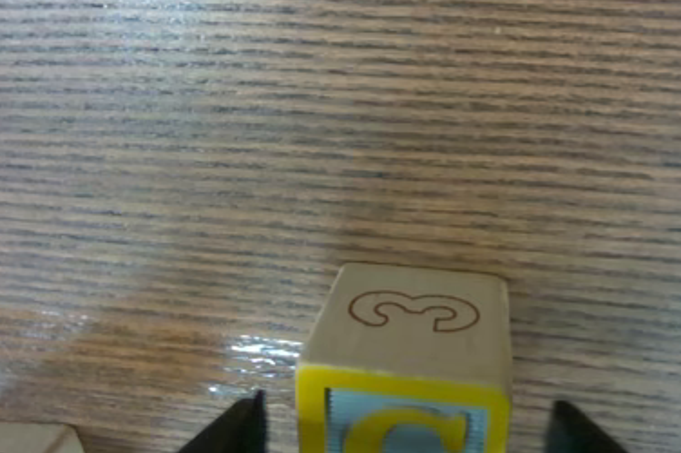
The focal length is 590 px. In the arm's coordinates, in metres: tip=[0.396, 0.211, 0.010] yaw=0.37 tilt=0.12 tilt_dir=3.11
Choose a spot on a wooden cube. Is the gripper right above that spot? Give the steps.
Wooden cube: at (404, 361)
Going straight down, the gripper lands at: (404, 428)
Gap right in the picture ≈ 0.001 m
Gap up in the picture ≈ 0.019 m
Picture right, in the arm's axes = (cos(yaw), sin(yaw)) = (cos(0.37), sin(0.37)) = (0.932, 0.362)
Picture up, in the arm's axes = (-sin(yaw), cos(yaw)) = (-0.362, 0.932)
Move = gap right × picture right + gap up × picture up = 0.001 × (0.932, 0.362) + 0.019 × (-0.362, 0.932) = (-0.006, 0.018) m
New position = tip + move = (0.396, 0.211) + (-0.006, 0.018) = (0.390, 0.229) m
Distance to move = √((-0.006)² + 0.018²) = 0.019 m
Lined up (within 0.02 m)? 0.019 < 0.02, so yes
